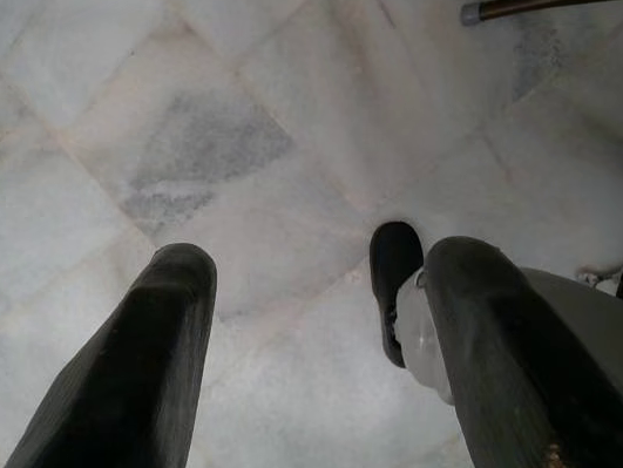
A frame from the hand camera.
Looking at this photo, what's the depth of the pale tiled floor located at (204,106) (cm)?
64.3 cm
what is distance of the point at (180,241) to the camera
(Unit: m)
0.657 m
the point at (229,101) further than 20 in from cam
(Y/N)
Y
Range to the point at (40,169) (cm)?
66.5 cm
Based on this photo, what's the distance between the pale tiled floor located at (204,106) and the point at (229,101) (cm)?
3.5 cm
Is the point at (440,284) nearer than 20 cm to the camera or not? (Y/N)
Y
